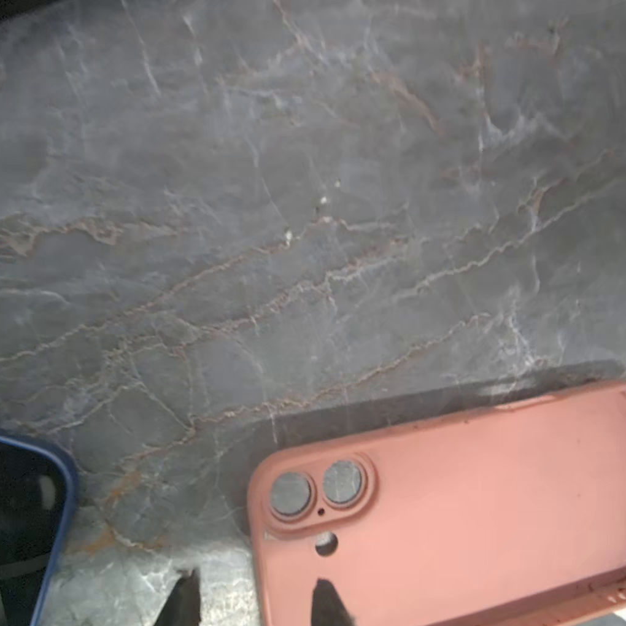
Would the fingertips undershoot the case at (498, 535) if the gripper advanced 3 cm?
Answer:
Yes.
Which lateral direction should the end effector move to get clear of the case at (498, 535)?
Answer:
Left.
